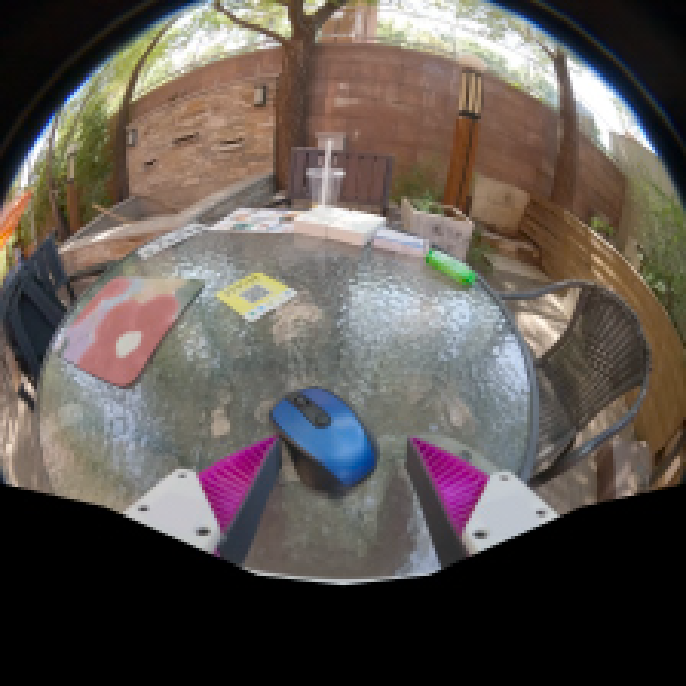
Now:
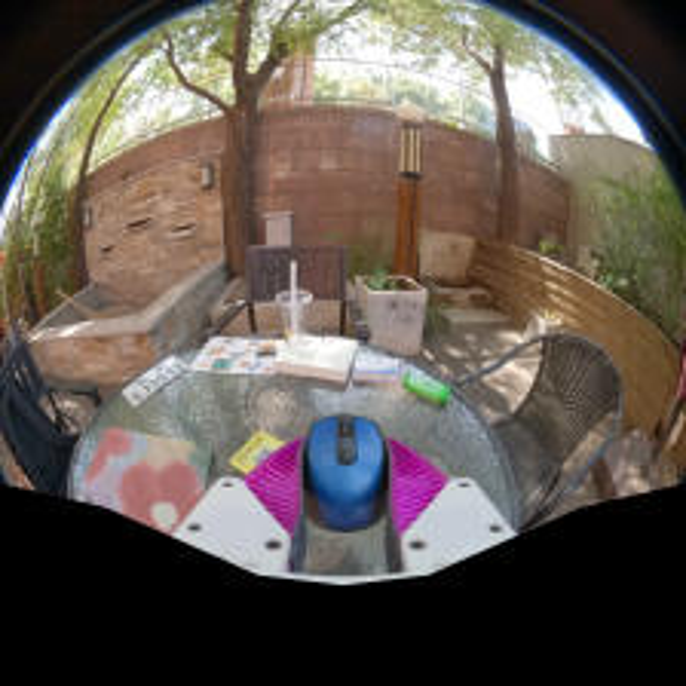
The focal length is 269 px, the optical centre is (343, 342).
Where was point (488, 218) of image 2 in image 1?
[545, 180]
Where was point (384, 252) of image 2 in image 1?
[436, 185]
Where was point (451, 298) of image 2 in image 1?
[497, 244]
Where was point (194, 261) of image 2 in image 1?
[241, 173]
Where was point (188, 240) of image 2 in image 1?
[236, 153]
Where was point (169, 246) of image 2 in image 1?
[216, 158]
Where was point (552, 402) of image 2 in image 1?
[580, 358]
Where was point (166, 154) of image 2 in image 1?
[218, 78]
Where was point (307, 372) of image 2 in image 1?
[325, 232]
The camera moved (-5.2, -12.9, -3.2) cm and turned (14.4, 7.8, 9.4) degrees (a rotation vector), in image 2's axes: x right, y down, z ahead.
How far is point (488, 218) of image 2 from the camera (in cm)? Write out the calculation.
In image 1: (545, 180)
Lens distortion: too large to triangulate
Depth by eye ≈ 324.0 cm
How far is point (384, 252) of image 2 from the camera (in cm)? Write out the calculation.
In image 1: (436, 185)
Lens distortion: too large to triangulate
Depth by eye ≈ 336.4 cm
